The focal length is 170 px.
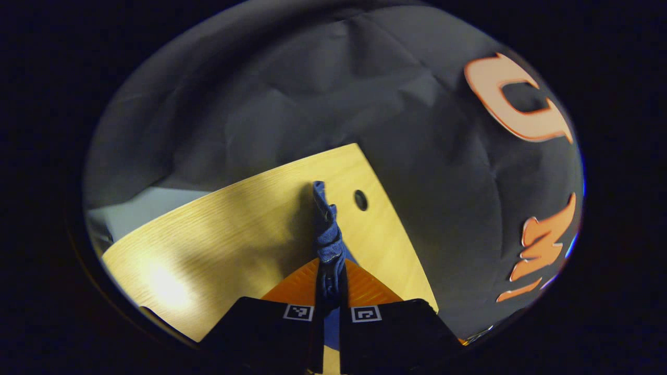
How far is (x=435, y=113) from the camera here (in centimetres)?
24.5

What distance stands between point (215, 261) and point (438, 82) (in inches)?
17.98

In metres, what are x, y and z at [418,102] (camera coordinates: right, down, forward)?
(0.166, -0.195, 0.252)

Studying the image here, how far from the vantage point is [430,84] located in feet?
0.72

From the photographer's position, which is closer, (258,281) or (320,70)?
(258,281)

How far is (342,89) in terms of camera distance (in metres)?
0.29

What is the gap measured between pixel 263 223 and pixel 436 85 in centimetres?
39.2

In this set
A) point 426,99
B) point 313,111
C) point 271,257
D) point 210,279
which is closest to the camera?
point 210,279

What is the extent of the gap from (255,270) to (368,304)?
123 millimetres

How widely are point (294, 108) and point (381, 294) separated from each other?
1.314 feet

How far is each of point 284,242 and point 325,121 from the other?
29.4 centimetres

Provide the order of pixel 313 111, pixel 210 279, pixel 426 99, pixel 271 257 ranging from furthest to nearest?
pixel 313 111 > pixel 426 99 > pixel 271 257 > pixel 210 279

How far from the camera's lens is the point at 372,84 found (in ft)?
0.87

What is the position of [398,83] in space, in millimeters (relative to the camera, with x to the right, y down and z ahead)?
(129, -241, 246)

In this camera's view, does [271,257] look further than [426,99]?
No

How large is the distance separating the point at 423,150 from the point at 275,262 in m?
0.34

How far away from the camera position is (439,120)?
0.818 feet

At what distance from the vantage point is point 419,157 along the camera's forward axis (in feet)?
1.01

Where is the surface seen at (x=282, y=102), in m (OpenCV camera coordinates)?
(-0.115, -0.230, 0.319)

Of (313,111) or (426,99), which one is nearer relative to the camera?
(426,99)

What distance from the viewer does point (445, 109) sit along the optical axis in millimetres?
229

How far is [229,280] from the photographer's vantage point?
11.7 cm

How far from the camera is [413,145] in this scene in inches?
11.94
